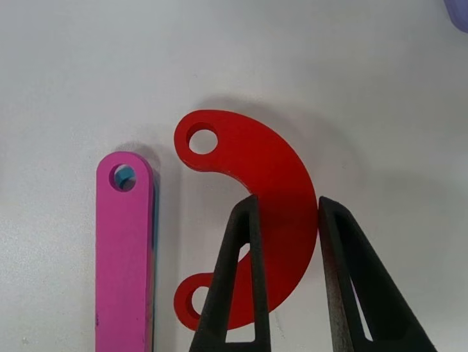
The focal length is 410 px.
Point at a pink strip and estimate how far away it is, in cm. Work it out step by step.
Pixel: (124, 308)
Edge pixels: (95, 301), (152, 302)
Apparent size = √((152 - 95)² + (302 - 301)²) = 57 px
Actual size ≈ 2.2 cm
Depth = focal length × actual size / apparent size = 410 × 2.2 / 57 = 15.8 cm
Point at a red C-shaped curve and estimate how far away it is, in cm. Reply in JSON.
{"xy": [265, 167], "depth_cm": 13.5}
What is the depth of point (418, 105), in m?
0.14
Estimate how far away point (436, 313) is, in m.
0.15
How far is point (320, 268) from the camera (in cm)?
15.6
